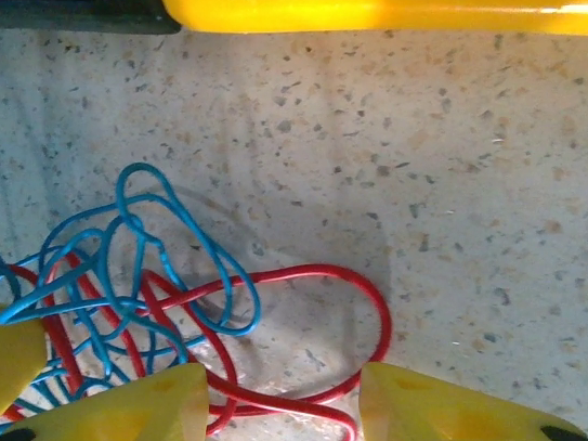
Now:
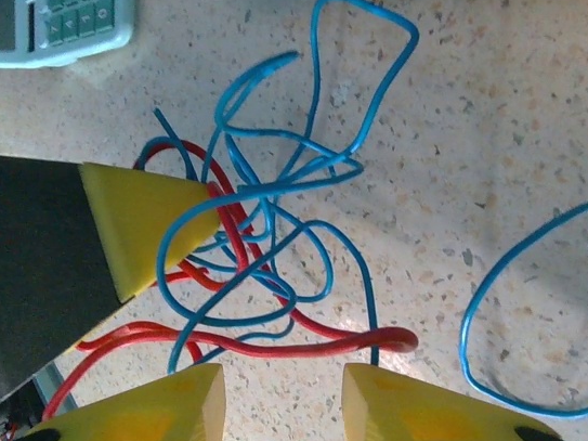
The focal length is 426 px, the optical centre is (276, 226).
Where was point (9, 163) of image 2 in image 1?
moved
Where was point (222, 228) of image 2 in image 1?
moved
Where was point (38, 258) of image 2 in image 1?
out of view
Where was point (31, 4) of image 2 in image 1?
out of view
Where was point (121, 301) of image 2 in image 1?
moved
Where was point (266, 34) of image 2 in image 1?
out of view
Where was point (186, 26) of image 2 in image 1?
out of view
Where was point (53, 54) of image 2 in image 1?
out of view
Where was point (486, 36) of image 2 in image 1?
[175, 85]
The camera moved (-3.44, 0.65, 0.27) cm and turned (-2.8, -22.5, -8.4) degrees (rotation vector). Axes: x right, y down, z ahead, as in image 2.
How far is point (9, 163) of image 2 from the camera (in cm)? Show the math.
Same point in image 1: it moved, so can't triangulate
Depth by eye: about 9.5 cm
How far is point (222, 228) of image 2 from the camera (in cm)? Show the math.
Same point in image 1: it moved, so can't triangulate
Depth by eye: about 13.0 cm
